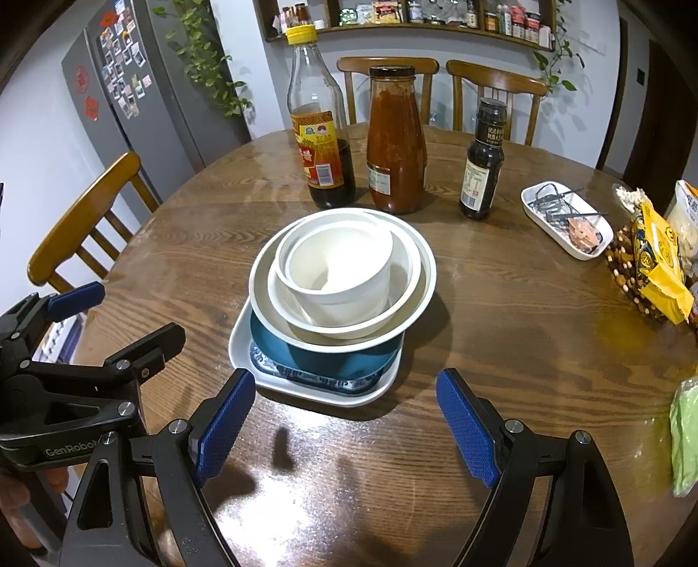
Question: dist the wide white bowl @ [425, 279] to the spot at pixel [494, 332]?
Answer: Roughly 10.1 cm

Question: From the viewpoint of this shot, is the spot at pixel [261, 115] under 210 cm away? (yes/no)
Answer: Yes

Question: From this vantage point, how far off is the round wooden table @ [501, 331]?
Answer: Roughly 22.5 cm

Question: How much distance separates the camera from the smaller white bowl @ [279, 297]?
Answer: Roughly 20.0 cm

Question: Can you measure the vinegar bottle @ [320, 130] to the blue bowl @ [331, 359]?
Answer: Roughly 24.0 cm

Question: Depth estimate for the wide white bowl @ [425, 279], please.
Answer: Roughly 19.0 cm

Question: How far away from the viewer does the small dark bottle @ [482, 161] sit?
Answer: Roughly 24.6 cm

Question: Which of the blue bowl @ [331, 359] and the red sauce jar @ [395, 144] is at the greater distance from the camera?
Answer: The red sauce jar

